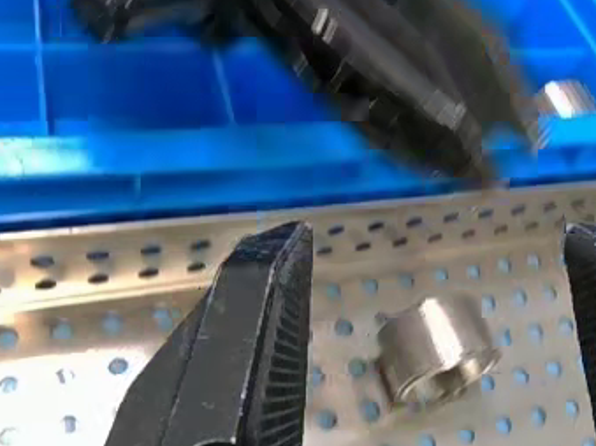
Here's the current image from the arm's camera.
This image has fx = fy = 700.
[request] Suppose the shiny silver roller gets flicked horizontally so it crosses the whole picture before leaving. Does it go right or left? Answer in JSON.
[reply] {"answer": "left"}
[request] If the photo were flipped vertically, which side would the shiny silver roller be on, right or left? Answer in JSON.
[reply] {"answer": "right"}
